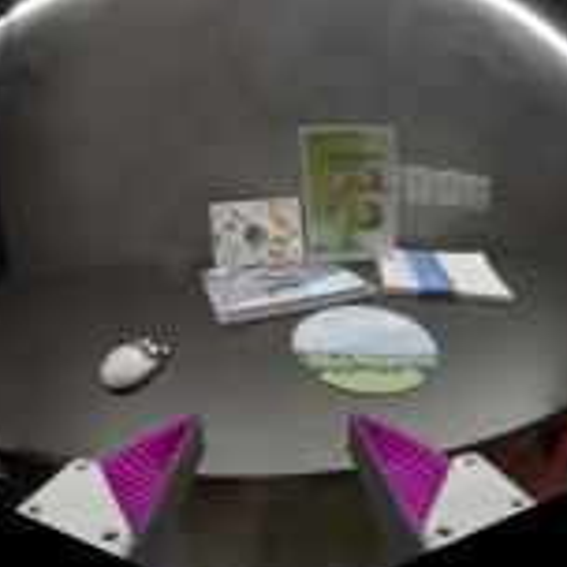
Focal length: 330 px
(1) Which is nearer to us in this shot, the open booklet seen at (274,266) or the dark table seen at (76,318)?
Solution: the dark table
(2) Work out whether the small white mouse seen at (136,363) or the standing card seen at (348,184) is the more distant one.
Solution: the standing card
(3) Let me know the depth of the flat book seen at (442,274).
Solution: 26.2 inches
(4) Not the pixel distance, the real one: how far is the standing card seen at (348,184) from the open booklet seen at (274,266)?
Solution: 9.8 inches
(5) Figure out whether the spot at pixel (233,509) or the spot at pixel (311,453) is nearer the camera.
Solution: the spot at pixel (311,453)
